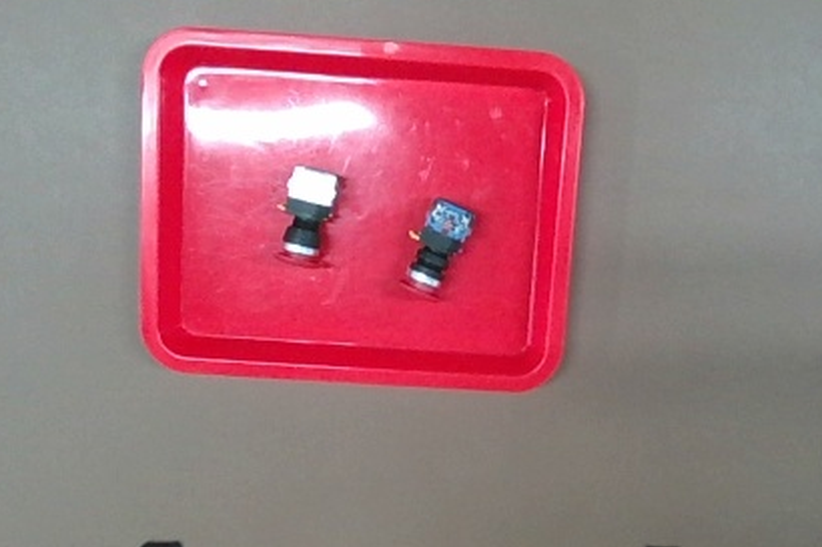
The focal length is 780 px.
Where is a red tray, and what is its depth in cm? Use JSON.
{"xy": [420, 121], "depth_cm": 61.7}
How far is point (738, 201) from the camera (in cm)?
63.8
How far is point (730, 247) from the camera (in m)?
0.64
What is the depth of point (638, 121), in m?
0.62
